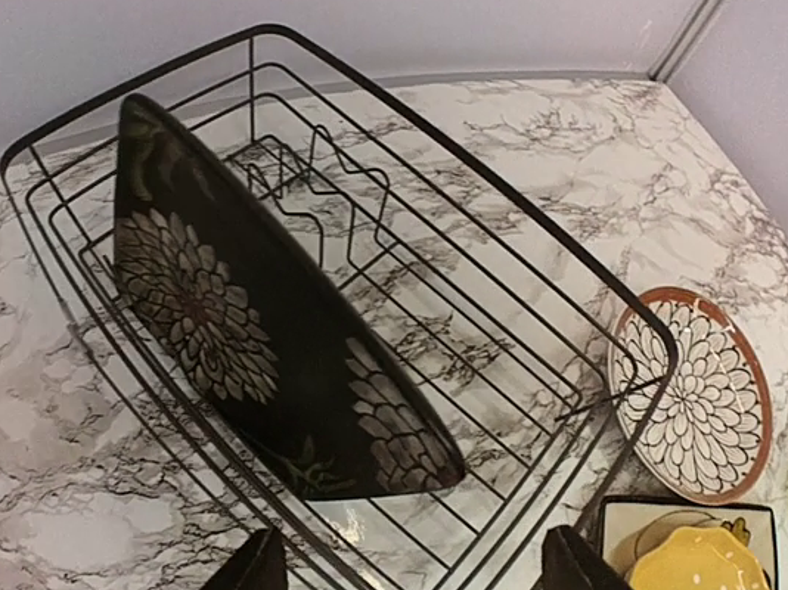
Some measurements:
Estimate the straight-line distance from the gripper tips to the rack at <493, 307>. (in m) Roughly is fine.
Approximately 0.33 m
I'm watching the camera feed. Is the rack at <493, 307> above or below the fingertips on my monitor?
Above
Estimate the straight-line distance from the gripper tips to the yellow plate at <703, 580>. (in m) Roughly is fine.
Approximately 0.36 m
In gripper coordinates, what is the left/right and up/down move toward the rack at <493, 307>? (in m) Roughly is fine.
Right: 0.07 m / down: 0.09 m
